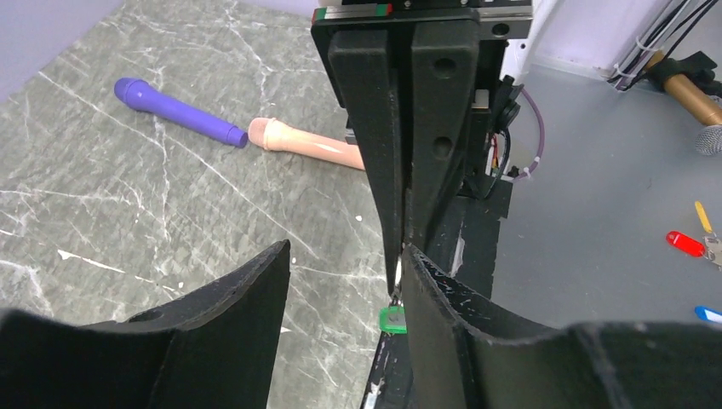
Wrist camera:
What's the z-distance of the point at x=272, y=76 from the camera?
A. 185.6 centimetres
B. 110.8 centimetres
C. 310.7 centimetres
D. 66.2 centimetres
D.
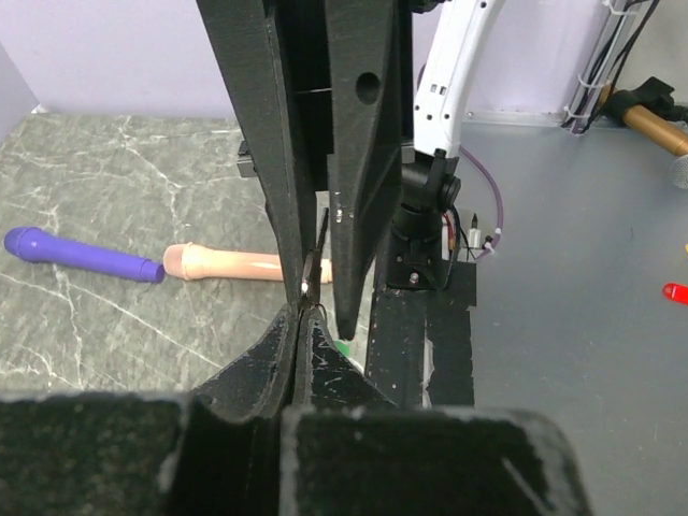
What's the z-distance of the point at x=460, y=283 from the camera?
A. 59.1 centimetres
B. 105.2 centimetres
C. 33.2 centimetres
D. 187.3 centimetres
A.
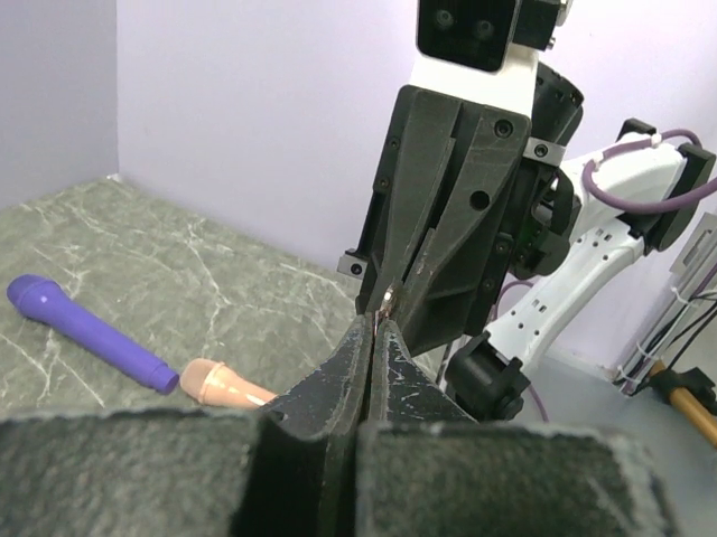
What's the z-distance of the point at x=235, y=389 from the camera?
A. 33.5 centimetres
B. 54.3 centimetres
B.
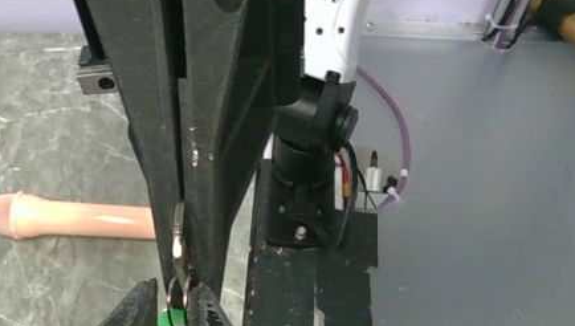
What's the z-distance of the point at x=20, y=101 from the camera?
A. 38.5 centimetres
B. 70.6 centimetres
B.
